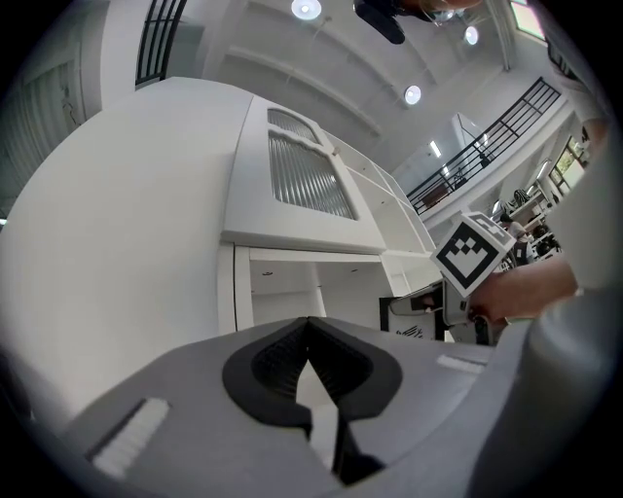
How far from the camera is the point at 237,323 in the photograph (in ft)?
0.36

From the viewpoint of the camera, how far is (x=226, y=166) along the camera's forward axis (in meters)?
0.48

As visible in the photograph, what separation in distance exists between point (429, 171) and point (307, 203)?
6265 mm

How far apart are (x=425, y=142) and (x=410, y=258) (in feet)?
18.30

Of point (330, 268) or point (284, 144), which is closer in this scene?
point (330, 268)

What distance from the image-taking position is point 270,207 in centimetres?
17.2

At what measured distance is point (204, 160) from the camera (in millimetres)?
443

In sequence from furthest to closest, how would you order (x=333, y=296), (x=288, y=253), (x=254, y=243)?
(x=333, y=296) > (x=288, y=253) > (x=254, y=243)

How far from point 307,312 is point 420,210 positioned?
5.71 metres

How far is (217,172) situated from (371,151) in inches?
196.18

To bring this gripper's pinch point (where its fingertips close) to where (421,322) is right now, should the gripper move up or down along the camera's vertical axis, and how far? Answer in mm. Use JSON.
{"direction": "down", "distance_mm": 56}

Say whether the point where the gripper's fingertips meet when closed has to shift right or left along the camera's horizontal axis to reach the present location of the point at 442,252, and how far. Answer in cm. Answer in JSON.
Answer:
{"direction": "right", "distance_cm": 14.3}

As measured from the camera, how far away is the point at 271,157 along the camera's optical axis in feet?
0.79

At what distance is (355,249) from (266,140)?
0.882 ft

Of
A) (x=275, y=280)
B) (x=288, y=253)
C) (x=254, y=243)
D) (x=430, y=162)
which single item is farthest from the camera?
(x=430, y=162)

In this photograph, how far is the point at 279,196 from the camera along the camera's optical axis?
196 millimetres

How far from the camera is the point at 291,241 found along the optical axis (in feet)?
0.56

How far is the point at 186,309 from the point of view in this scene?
25.3cm

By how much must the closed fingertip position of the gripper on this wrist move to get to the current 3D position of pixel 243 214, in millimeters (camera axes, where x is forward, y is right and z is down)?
(38, -79, -89)

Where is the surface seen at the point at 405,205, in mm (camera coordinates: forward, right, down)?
(723, 534, -234)

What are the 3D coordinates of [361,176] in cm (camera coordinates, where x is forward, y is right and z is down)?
(49.1, 18.9, -26.0)

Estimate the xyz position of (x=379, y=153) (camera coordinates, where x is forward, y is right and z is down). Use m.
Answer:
(3.909, 2.173, -2.970)

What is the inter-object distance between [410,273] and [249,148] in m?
1.02

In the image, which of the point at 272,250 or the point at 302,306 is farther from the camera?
the point at 302,306

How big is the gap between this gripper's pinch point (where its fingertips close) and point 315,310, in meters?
0.34

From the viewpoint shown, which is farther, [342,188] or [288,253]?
[342,188]

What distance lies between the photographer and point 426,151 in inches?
140.13
